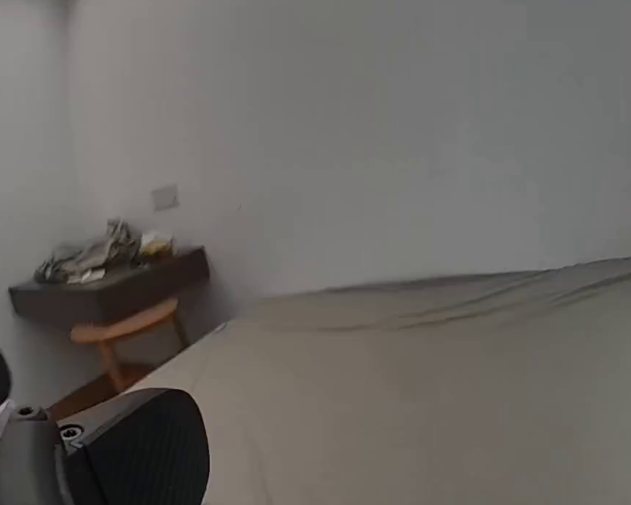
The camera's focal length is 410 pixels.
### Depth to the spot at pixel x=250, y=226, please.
1.81 metres

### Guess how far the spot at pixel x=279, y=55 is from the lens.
1.51 metres

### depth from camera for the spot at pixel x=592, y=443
0.49 metres

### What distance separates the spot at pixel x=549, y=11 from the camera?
1.02 metres

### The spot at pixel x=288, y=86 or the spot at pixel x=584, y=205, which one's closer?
the spot at pixel x=584, y=205

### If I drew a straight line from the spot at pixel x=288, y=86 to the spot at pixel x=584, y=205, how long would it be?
1.18 metres

